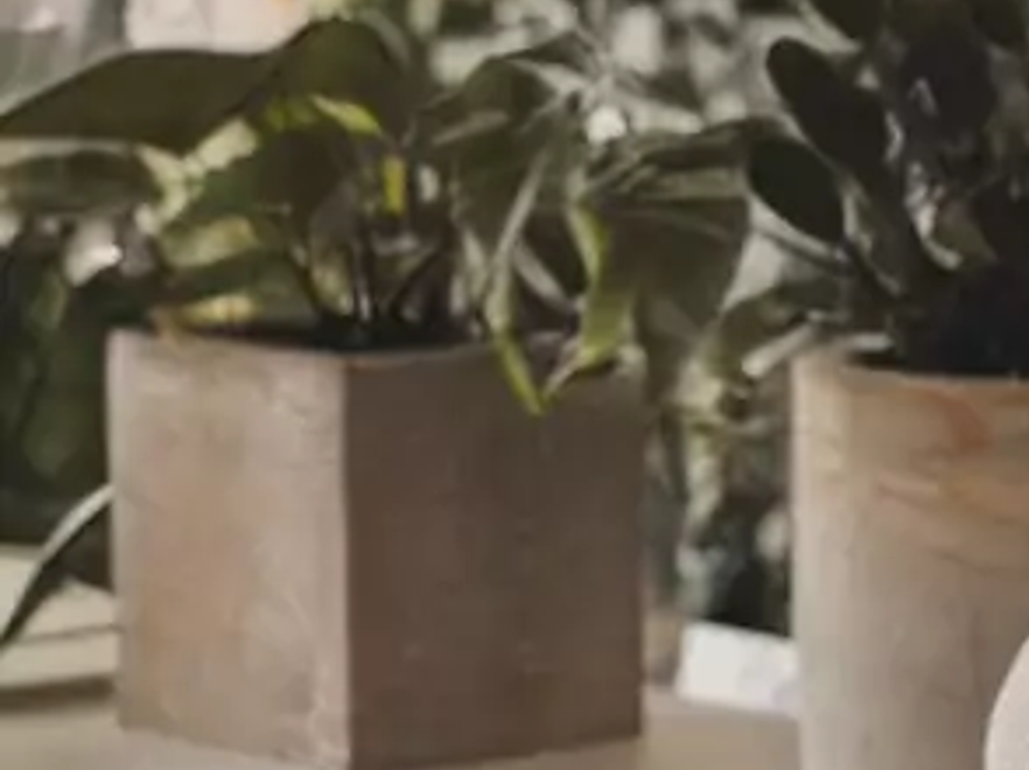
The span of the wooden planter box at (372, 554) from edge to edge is 15 cm.
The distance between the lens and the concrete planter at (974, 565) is 262 cm.
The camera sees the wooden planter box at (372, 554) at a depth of 283 cm.
